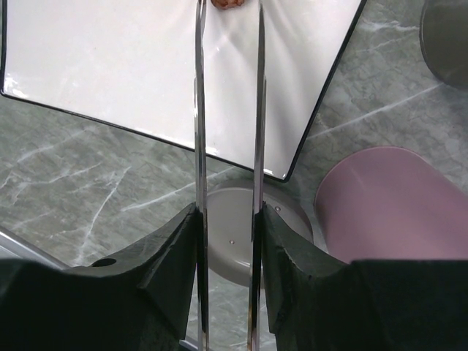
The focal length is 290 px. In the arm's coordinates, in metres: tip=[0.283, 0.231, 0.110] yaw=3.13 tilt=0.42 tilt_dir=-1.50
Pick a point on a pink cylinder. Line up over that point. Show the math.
Pink cylinder: at (385, 205)
Spot straight below the gripper: (237, 153)
Gap right in the image ≈ 0.094 m
Gap up in the image ≈ -0.012 m
Image right, in the arm's axes = (cos(yaw), sin(yaw)) = (cos(3.13), sin(3.13)) = (-1.000, 0.012)
Image up, in the arm's axes = (-sin(yaw), cos(yaw)) = (-0.012, -1.000)
Move = gap right * image right + gap up * image up = 0.094 * (-1.000, 0.012) + (-0.012) * (-0.012, -1.000) = (-0.094, 0.013) m
Target = tip + move = (0.283, 0.231) + (-0.094, 0.013) = (0.189, 0.244) m
Distance to move = sqrt((-0.094)^2 + 0.013^2) = 0.095 m
Lined up before moving (within 0.02 m)? 0.095 >= 0.02, so no
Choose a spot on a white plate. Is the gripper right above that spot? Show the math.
White plate: at (111, 61)
Spot straight below the gripper: (237, 153)
Gap right in the image ≈ -0.087 m
Gap up in the image ≈ 0.065 m
Image right, in the arm's axes = (cos(yaw), sin(yaw)) = (cos(3.13), sin(3.13)) = (-1.000, 0.012)
Image up, in the arm's axes = (-sin(yaw), cos(yaw)) = (-0.012, -1.000)
Move = gap right * image right + gap up * image up = -0.087 * (-1.000, 0.012) + 0.065 * (-0.012, -1.000) = (0.086, -0.066) m
Target = tip + move = (0.283, 0.231) + (0.086, -0.066) = (0.369, 0.165) m
Distance to move = sqrt(0.086^2 + (-0.066)^2) = 0.108 m
Lined up (within 0.02 m)? 0.108 >= 0.02, so no
